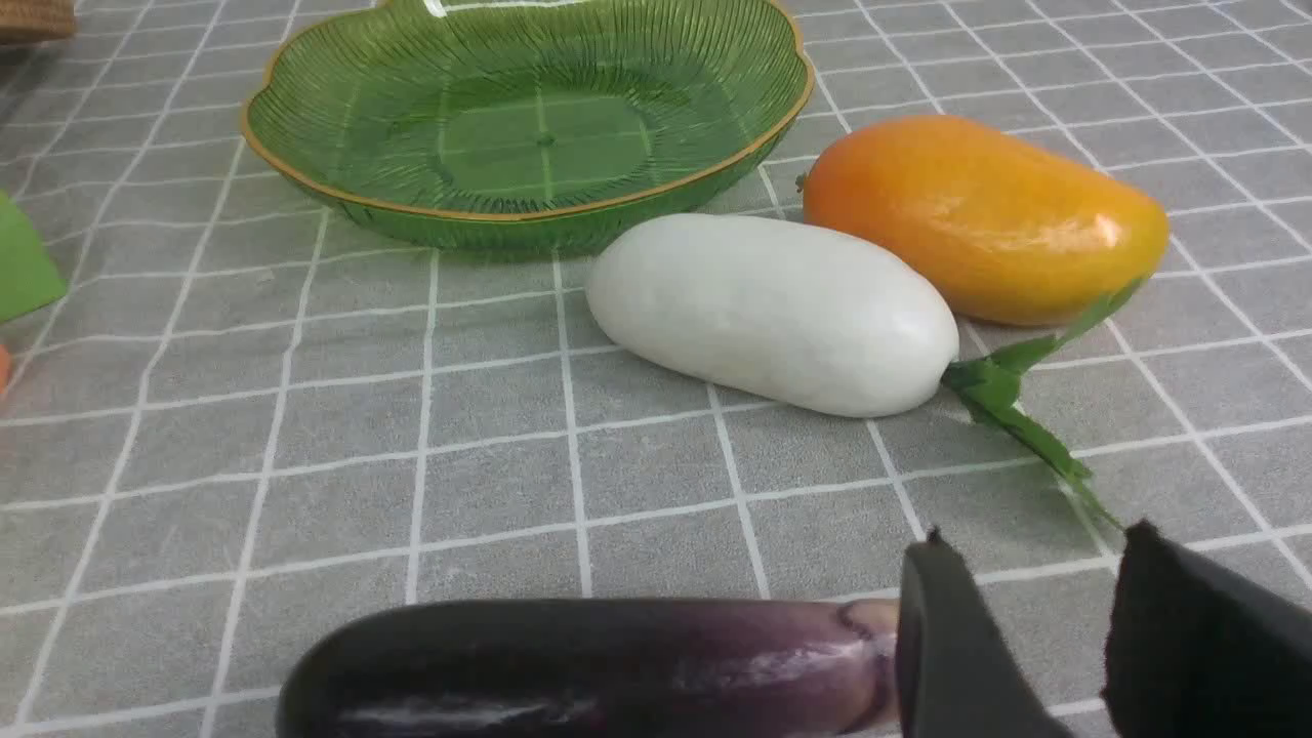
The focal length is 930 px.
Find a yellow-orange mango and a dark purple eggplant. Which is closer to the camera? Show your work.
Yellow-orange mango: at (984, 220), depth ≈ 30.0 cm
Dark purple eggplant: at (615, 666), depth ≈ 18.6 cm
Compare the depths: 18.6 < 30.0
Closer to the camera: dark purple eggplant
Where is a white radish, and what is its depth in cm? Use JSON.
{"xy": [778, 314], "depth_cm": 27.5}
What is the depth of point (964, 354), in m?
0.318
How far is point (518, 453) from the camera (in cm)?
29.2
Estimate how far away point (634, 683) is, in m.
0.184
